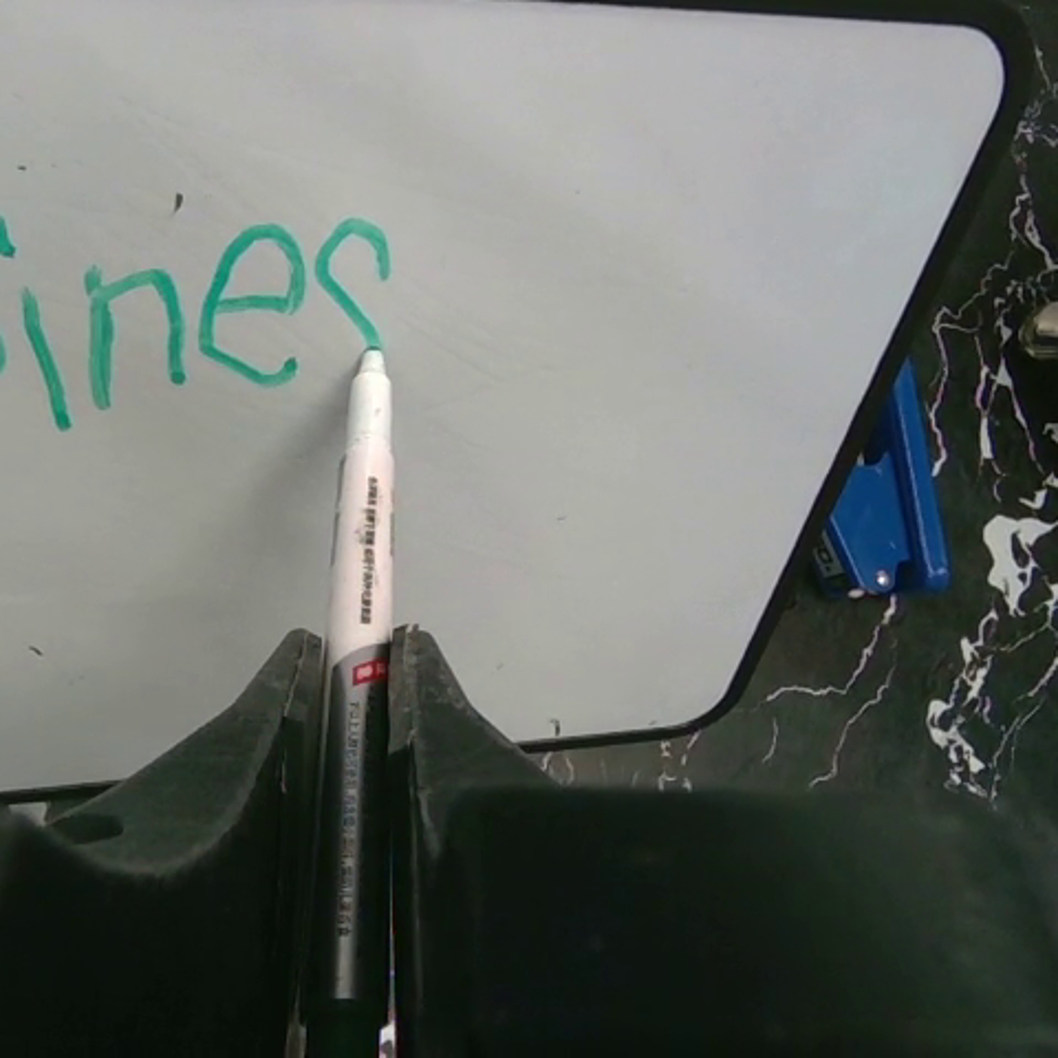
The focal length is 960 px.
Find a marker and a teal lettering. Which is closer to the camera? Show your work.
Marker: pixel (349, 926), depth ≈ 10.2 cm
Teal lettering: pixel (252, 303), depth ≈ 17.7 cm
Comparison: 10.2 < 17.7
Answer: marker
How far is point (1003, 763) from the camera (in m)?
0.359
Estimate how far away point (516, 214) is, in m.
0.172
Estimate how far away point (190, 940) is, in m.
0.055
